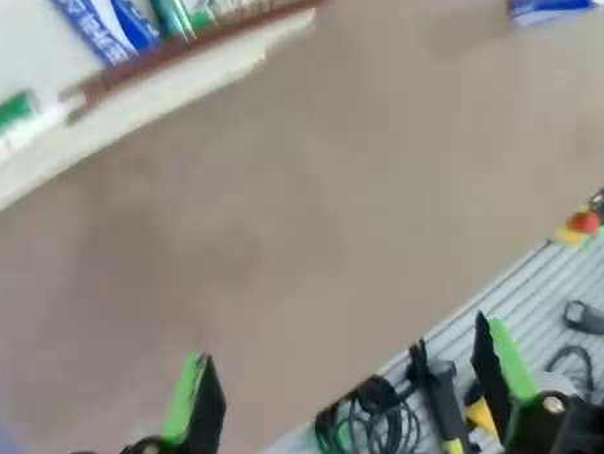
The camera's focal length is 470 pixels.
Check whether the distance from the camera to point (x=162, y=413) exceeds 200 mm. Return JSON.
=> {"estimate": true}
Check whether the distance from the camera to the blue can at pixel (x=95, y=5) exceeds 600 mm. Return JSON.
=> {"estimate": false}
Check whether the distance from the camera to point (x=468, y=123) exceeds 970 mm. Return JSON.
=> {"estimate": false}
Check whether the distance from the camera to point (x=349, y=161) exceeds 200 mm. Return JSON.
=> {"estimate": true}
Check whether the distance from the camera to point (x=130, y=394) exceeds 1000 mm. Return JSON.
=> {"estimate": false}
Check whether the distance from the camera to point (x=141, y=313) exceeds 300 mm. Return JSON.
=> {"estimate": true}
